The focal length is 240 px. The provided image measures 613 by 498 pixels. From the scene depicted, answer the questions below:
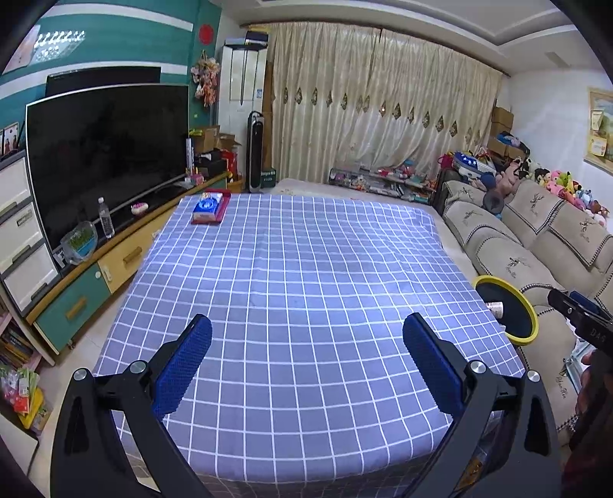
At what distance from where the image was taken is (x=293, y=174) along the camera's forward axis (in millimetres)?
2957

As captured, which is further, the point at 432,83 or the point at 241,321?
the point at 432,83

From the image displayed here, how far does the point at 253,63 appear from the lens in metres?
1.894

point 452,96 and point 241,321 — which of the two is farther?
point 452,96

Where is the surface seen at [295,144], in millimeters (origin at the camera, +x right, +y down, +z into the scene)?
(-109, -1349, 2744)

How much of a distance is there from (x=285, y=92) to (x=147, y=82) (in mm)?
1725

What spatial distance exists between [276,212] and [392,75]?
2748 mm

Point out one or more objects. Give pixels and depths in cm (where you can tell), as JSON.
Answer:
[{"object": "TV", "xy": [103, 153]}, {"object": "red tray", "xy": [223, 207], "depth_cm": 50.7}, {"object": "blue checked cloth", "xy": [306, 268], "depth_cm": 37.5}]

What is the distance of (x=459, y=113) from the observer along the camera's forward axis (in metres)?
2.056

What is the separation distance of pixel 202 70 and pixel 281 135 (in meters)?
1.308

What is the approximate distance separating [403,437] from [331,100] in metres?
2.995

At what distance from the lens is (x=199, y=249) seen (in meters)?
0.388

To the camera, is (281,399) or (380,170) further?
(380,170)

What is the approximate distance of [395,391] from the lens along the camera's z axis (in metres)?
0.207

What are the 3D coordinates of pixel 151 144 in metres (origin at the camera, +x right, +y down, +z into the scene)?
(-1.134, -0.802, 1.354)

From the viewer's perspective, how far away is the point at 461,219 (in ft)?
5.491

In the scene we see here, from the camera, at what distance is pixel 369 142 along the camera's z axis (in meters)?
2.619

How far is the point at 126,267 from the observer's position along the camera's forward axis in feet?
3.667
